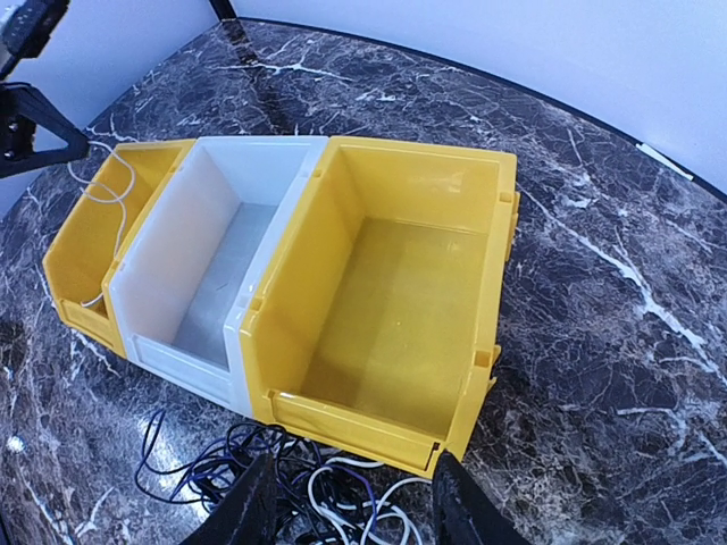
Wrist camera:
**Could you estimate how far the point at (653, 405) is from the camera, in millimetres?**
186 millimetres

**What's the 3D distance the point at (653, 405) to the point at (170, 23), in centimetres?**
92.1 centimetres

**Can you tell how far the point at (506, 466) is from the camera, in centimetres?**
19.8 centimetres

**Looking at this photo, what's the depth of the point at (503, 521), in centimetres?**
6.1 centimetres

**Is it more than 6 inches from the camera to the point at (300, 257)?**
yes

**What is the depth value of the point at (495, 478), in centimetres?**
19.6 centimetres

